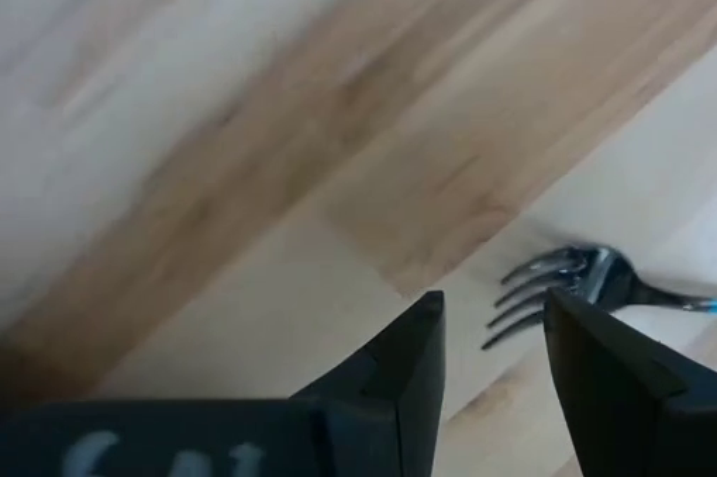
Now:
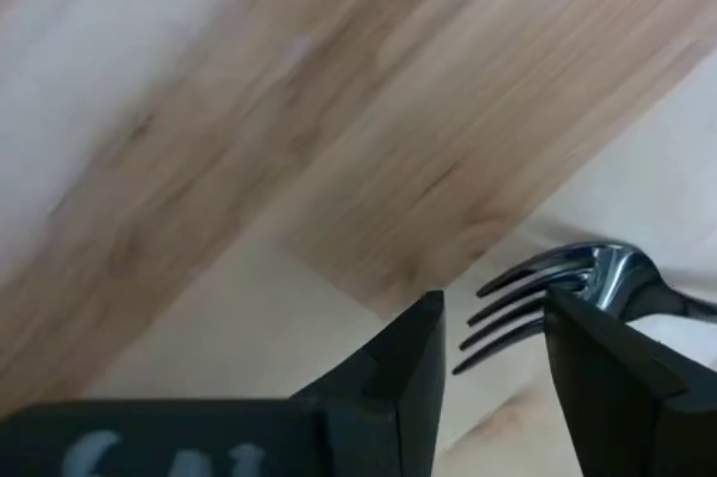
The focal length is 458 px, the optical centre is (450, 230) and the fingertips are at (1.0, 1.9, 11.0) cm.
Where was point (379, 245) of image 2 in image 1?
[405, 227]
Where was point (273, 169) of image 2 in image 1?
[327, 156]
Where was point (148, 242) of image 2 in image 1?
[217, 211]
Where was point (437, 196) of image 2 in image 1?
[454, 187]
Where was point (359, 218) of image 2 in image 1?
[391, 202]
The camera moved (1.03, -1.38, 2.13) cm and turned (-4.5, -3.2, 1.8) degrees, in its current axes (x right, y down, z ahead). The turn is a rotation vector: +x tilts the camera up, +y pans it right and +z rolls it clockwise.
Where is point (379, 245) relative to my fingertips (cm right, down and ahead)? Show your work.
Match in image 1: (405, 227)
Lens distortion: small
Without the rotation = (405, 227) rotated by (4.5, 3.2, -1.8) degrees = (430, 192)
Disparity in y = 192 - 245 = -53 px
Pixels from centre = 192 - 230 = -38 px
Depth = (focal length * move down - pixels from centre * move ahead) / disparity = (458 * (-1.38) - (-38) * 2.13) / (-53) = (-632.04 - (-80.94)) / (-53) = -551.1 / (-53) = 10.4 cm
Right of the camera = (x - centre x) * depth / focal length = (379 - 450) * 10.4 / 458 = -1.6 cm
Down from the camera = (y - centre y) * depth / focal length = (245 - 230) * 10.4 / 458 = 0.3 cm
Offset = (right, down, depth) - fingertips = (-1.6, 0.3, 10.4) - (1.0, 1.9, 11.0) = (-2.6, -1.6, -0.6) cm
Would closing now pinch that exact spot? maybe
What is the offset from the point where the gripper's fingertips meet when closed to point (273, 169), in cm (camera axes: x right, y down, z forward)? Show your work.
Match in image 1: (327, 156)
Lens distortion: small
Without the rotation = (327, 156) rotated by (4.5, 3.2, -1.8) degrees = (350, 123)
Disparity in x = 350 - 273 = 77 px
Pixels from centre = 350 - 450 = -100 px
Depth = (focal length * move right - pixels from centre * move ahead) / disparity = (458 * 1.03 - (-100) * 2.13) / 77 = (471.74 - (-213)) / 77 = 684.74 / 77 = 8.9 cm
Right of the camera = (x - centre x) * depth / focal length = (273 - 450) * 8.9 / 458 = -3.4 cm
Down from the camera = (y - centre y) * depth / focal length = (169 - 230) * 8.9 / 458 = -1.2 cm
Offset = (right, down, depth) - fingertips = (-3.4, -1.2, 8.9) - (1.0, 1.9, 11.0) = (-4.4, -3.1, -2.1) cm
Would closing now pinch that exact spot? no
